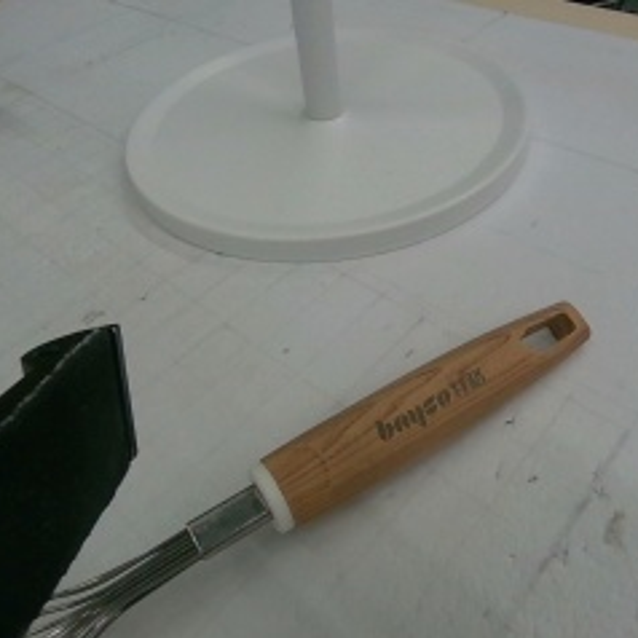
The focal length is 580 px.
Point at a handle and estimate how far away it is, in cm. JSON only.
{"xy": [400, 422], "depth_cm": 16.5}
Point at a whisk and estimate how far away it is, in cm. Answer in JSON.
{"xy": [360, 446], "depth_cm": 16.0}
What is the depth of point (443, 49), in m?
0.339
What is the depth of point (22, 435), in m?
0.065
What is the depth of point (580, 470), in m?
0.173
